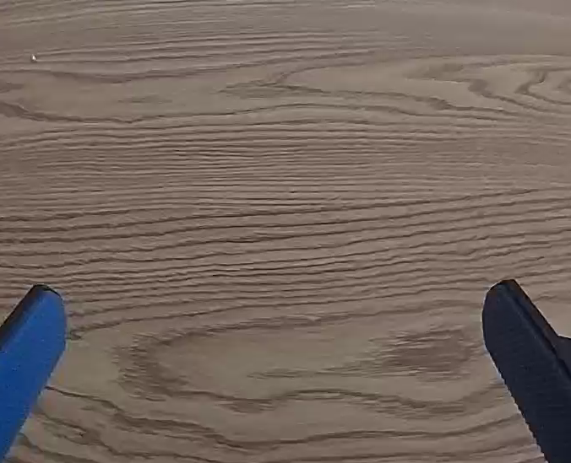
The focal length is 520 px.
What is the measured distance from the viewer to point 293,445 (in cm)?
19.5

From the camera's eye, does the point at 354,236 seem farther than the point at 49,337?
Yes

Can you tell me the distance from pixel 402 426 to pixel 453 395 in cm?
2.6

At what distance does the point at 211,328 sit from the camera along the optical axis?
0.728ft

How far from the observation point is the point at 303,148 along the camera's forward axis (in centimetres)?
28.3

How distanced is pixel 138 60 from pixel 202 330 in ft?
0.636

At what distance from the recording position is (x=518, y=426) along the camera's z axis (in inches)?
7.86

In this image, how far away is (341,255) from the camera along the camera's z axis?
0.246 m

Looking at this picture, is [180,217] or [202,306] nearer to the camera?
[202,306]

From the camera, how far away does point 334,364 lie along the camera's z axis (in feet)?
0.707

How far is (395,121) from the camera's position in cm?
29.9

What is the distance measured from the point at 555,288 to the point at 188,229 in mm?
187

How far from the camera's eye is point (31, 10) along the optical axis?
0.350 metres

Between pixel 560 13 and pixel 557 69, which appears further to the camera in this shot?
pixel 560 13

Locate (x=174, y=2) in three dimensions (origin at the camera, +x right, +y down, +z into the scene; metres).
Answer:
(-0.085, -0.173, 0.360)

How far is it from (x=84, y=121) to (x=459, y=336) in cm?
23.5

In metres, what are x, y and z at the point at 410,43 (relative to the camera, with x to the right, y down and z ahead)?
(0.091, -0.132, 0.345)

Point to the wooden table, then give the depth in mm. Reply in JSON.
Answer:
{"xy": [267, 117], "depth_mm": 294}
